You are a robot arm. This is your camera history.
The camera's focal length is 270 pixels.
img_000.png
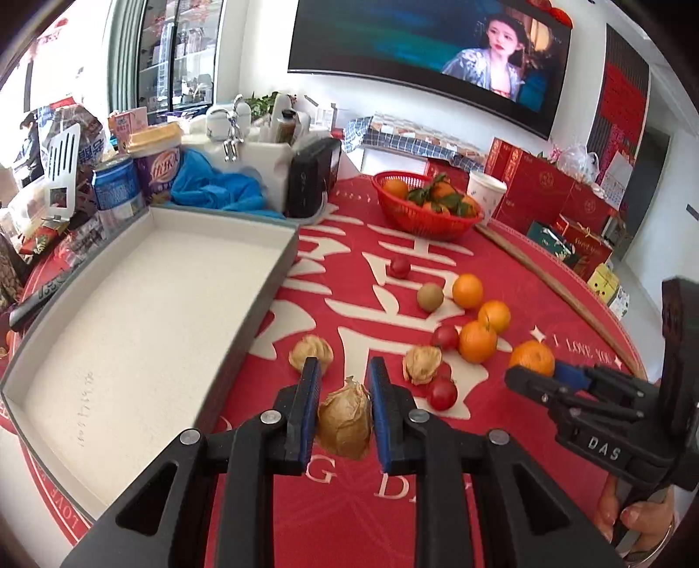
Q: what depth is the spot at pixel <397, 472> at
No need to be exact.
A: 63 mm
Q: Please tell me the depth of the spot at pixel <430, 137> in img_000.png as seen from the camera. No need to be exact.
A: 1301 mm
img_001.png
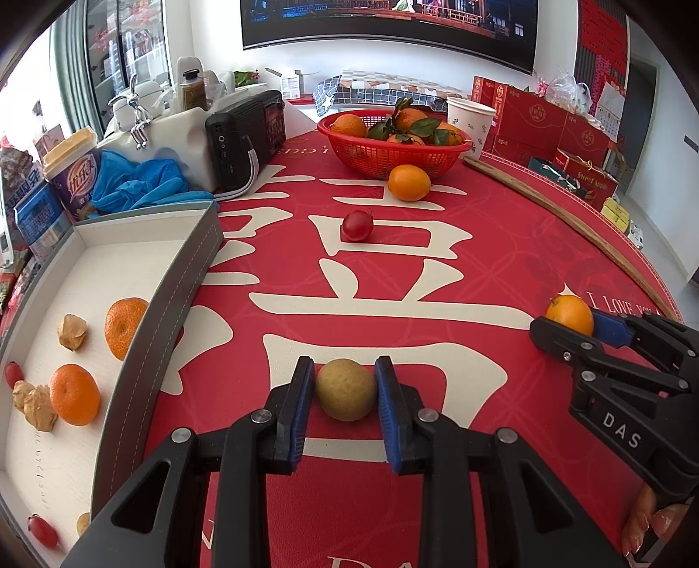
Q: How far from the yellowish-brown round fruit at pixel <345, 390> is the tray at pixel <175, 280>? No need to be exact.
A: 111 mm
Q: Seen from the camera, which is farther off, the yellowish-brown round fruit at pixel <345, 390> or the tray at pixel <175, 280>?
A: the tray
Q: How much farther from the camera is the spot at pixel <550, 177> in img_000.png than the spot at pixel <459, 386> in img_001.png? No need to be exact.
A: 883 mm
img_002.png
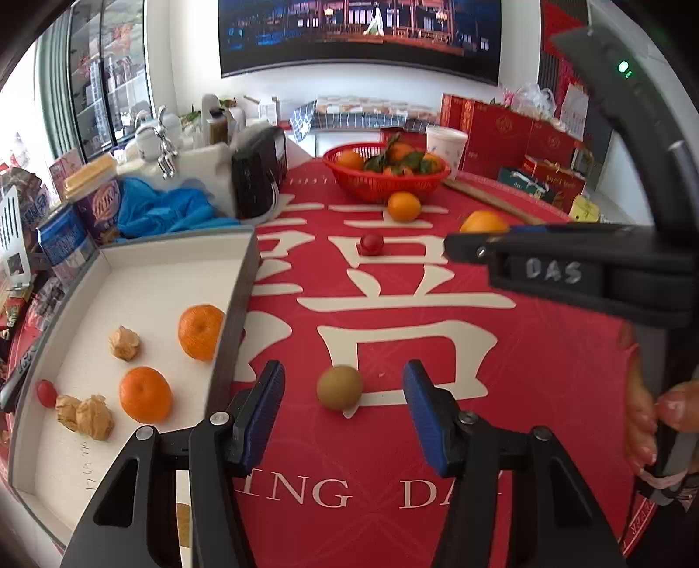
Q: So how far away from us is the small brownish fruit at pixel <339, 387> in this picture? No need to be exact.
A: 137 mm
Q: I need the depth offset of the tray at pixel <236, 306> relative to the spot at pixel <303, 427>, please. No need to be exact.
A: 30 mm
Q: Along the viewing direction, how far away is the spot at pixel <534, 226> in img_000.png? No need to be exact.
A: 1074 mm
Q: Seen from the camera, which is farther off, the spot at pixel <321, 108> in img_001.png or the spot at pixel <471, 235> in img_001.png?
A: the spot at pixel <321, 108> in img_001.png
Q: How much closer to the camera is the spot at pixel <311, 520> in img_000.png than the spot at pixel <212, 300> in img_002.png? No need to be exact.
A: 91 mm
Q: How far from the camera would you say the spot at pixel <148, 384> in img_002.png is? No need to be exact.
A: 119 mm
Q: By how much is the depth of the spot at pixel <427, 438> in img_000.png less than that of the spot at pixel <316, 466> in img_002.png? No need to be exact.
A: 57 mm
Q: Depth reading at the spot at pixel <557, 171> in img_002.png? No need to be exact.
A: 1002 mm
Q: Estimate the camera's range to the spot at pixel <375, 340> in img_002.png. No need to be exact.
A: 181 mm
